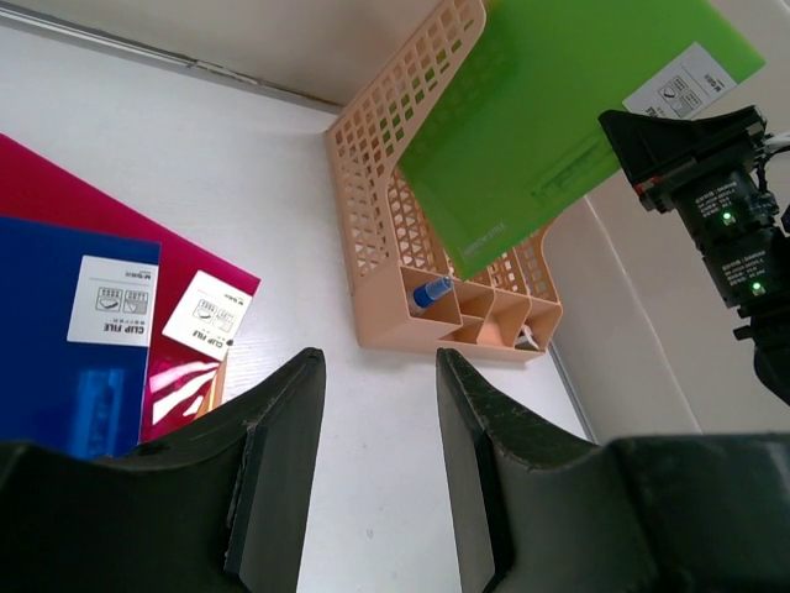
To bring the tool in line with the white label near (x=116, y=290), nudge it left.
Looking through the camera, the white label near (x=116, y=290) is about 36.5 cm away.
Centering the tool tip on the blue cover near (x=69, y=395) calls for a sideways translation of 21.8 cm to the left.
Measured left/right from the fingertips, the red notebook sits 16.3 cm to the left.
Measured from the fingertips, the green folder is 41.9 cm away.
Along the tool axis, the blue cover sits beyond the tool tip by 7.5 cm.
